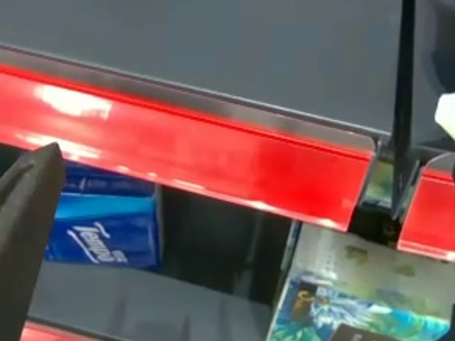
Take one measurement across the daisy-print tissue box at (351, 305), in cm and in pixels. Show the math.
True span ≈ 14.0 cm
Opposite edges: (284, 285), (444, 333)
Span in the image = √((444 − 284)² + (333 − 285)²) = 167 px
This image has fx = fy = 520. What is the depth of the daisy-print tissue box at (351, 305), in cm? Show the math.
Distance from the camera = focal length × true span ÷ span in the image = 520 × 14.0 ÷ 167 = 43.6 cm
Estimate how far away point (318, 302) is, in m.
0.456
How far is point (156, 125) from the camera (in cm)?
23.9
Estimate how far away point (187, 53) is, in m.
0.254
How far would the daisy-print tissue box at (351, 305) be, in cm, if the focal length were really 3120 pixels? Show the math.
Distance from the camera = focal length × true span ÷ span in the image = 3120 × 14.0 ÷ 167 = 261.6 cm
